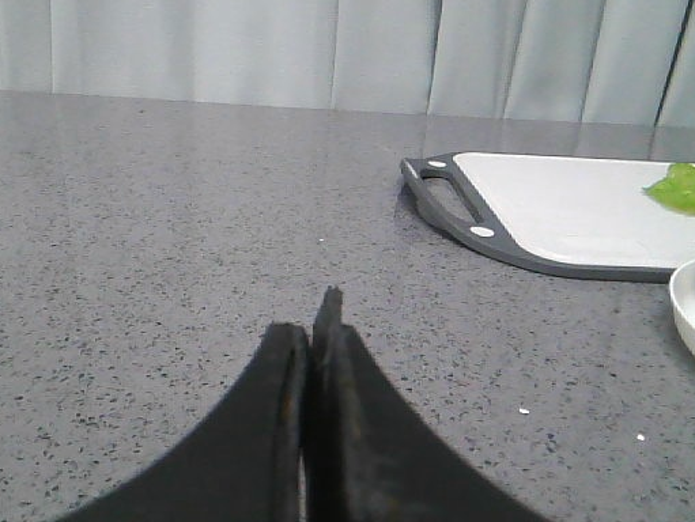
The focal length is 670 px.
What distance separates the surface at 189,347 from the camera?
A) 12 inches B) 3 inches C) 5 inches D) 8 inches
A) 12 inches
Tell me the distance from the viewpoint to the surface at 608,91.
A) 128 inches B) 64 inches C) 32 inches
C) 32 inches
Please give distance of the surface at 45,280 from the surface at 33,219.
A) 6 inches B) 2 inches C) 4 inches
C) 4 inches
